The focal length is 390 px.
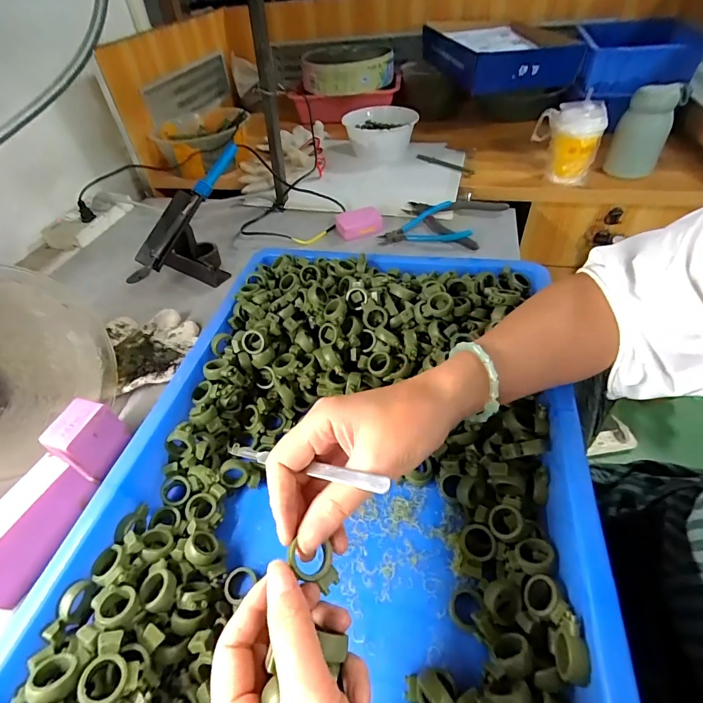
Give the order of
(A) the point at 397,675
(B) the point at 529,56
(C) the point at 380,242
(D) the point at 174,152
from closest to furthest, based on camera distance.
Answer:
(A) the point at 397,675 → (C) the point at 380,242 → (B) the point at 529,56 → (D) the point at 174,152

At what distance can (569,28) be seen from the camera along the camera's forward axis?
92.9 cm

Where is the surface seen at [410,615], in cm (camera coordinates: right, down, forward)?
(4.4, 19.9, 31.7)

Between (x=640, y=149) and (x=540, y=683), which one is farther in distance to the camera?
(x=640, y=149)

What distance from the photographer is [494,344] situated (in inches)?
11.89

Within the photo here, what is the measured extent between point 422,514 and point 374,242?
1.511ft

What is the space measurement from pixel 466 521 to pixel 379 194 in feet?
2.19

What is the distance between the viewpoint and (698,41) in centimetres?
79.2

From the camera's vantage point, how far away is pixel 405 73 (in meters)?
1.08

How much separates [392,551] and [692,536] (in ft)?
0.73

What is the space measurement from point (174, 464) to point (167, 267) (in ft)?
1.46

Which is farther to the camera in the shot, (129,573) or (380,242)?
(380,242)

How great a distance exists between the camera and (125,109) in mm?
843

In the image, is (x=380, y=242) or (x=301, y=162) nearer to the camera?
(x=380, y=242)

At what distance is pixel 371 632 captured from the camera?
31.0cm

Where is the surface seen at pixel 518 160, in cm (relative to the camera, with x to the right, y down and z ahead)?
(35.4, -41.0, 83.9)

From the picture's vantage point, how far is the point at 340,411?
9.95 inches

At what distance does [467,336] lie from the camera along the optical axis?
409 mm

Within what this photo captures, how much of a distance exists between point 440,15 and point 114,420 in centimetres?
124.6

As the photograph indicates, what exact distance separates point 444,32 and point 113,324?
3.695 feet

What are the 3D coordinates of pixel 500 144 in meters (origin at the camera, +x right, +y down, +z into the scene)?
(0.345, -0.483, 0.908)

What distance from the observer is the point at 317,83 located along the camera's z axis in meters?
1.05

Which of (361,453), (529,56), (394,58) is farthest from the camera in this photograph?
(394,58)
